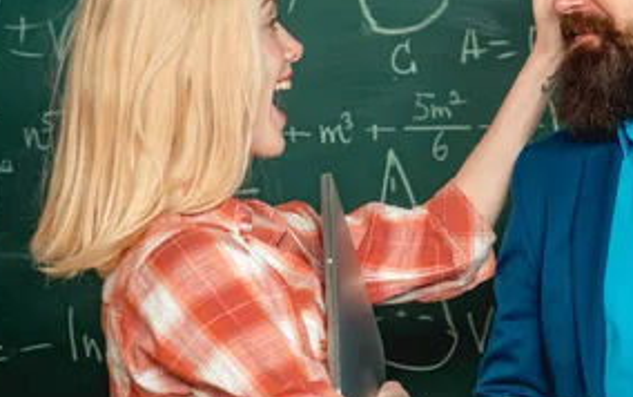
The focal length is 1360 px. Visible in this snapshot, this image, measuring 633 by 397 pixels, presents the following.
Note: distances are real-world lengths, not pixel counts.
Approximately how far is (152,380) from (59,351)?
168 cm

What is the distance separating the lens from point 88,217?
1.52m

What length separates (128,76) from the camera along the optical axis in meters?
1.51

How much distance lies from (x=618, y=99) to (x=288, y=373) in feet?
1.98

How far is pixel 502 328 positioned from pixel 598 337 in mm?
177

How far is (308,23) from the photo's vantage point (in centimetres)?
302

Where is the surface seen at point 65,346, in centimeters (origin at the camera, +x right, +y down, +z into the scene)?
(-55, 33, 307)

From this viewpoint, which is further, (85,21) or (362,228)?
(362,228)

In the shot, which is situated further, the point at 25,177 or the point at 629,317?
the point at 25,177

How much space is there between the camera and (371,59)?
3.01m

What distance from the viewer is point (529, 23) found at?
9.80ft

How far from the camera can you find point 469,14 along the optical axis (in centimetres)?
300

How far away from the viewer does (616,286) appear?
5.30 feet

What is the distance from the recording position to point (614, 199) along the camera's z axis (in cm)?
167

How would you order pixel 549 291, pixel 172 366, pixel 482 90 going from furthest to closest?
pixel 482 90, pixel 549 291, pixel 172 366

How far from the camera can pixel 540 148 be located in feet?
5.96

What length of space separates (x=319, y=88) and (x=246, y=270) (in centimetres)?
163

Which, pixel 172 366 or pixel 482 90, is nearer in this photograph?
pixel 172 366

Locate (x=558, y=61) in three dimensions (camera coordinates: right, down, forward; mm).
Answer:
(343, -195, 1907)

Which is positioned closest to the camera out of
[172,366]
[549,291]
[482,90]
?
[172,366]

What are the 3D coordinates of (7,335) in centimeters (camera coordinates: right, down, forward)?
(-68, 30, 308)

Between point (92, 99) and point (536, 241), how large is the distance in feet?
1.95

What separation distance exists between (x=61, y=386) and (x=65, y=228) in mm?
1606
